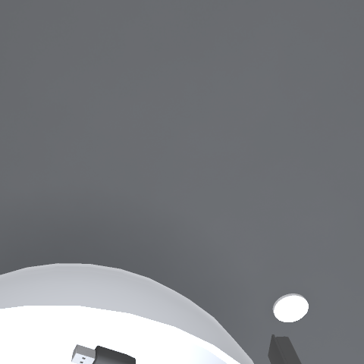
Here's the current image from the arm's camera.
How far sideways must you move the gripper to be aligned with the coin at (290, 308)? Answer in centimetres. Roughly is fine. right 9
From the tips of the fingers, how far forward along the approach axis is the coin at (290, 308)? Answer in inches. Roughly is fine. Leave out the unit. 3
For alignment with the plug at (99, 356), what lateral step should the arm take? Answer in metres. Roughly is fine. left 0.02
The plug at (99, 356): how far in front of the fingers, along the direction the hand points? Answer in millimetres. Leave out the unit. 62
